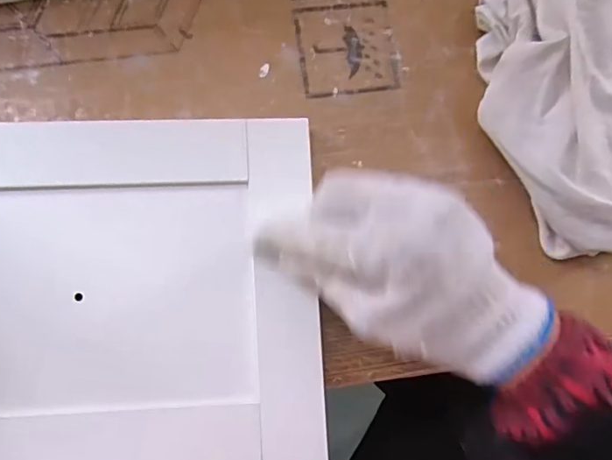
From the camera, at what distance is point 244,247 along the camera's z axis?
0.982 feet

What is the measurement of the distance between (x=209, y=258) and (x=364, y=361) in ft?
0.388

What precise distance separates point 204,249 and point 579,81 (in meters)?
0.238

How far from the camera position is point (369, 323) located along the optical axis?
267mm

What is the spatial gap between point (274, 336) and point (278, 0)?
22.0 centimetres

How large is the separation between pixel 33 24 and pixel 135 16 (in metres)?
0.064

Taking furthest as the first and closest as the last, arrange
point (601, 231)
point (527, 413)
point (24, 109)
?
point (601, 231), point (24, 109), point (527, 413)

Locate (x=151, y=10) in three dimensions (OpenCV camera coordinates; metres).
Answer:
(-0.104, -0.139, 0.328)

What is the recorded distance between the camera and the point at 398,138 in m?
0.350

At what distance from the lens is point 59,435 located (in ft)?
0.822

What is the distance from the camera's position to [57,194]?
27.9 centimetres

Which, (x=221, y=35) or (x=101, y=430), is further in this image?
(x=221, y=35)

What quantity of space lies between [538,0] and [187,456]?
34.2 centimetres

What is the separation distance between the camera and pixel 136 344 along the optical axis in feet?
0.906

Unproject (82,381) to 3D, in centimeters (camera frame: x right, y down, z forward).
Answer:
(-13.3, 8.9, 26.2)

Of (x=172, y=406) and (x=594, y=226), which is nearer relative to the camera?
(x=172, y=406)

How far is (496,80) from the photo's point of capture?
13.49 inches

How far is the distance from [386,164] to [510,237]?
0.317ft

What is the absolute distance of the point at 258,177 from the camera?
31.1cm

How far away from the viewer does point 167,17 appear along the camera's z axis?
329mm

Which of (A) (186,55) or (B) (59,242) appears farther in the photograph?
(A) (186,55)

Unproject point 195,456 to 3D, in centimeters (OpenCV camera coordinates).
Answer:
(-6.6, 13.6, 26.9)

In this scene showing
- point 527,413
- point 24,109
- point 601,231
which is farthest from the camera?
point 601,231
